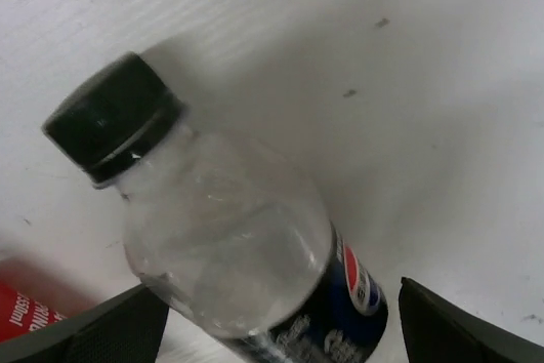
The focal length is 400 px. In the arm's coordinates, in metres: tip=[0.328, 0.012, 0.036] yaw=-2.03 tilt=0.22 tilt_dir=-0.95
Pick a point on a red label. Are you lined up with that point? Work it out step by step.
Red label: at (5, 315)
Where the gripper would land: (283, 286)
Gap right in the image ≈ -0.100 m
Gap up in the image ≈ -0.003 m
Image right, in the arm's axes = (cos(yaw), sin(yaw)) = (cos(-2.03), sin(-2.03)) = (-0.443, -0.896)
Image up, in the arm's axes = (-sin(yaw), cos(yaw)) = (0.896, -0.443)
Move = gap right × image right + gap up × image up = -0.100 × (-0.443, -0.896) + (-0.003) × (0.896, -0.443) = (0.042, 0.091) m
Goal = tip + move = (0.328, 0.012) + (0.042, 0.091) = (0.370, 0.103) m
Length of the move = √(0.042² + 0.091²) = 0.100 m
Lined up (within 0.02 m)? 0.100 ≥ 0.02, so no
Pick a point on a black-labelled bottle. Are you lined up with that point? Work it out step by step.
Black-labelled bottle: at (231, 235)
Where the gripper would land: (283, 286)
Gap right in the image ≈ -0.014 m
Gap up in the image ≈ 0.044 m
Image right, in the arm's axes = (cos(yaw), sin(yaw)) = (cos(-2.03), sin(-2.03)) = (-0.443, -0.896)
Image up, in the arm's axes = (-sin(yaw), cos(yaw)) = (0.896, -0.443)
Move = gap right × image right + gap up × image up = -0.014 × (-0.443, -0.896) + 0.044 × (0.896, -0.443) = (0.046, -0.007) m
Goal = tip + move = (0.328, 0.012) + (0.046, -0.007) = (0.374, 0.005) m
Length of the move = √(0.046² + (-0.007)²) = 0.047 m
Lined up (within 0.02 m)? 0.047 ≥ 0.02, so no
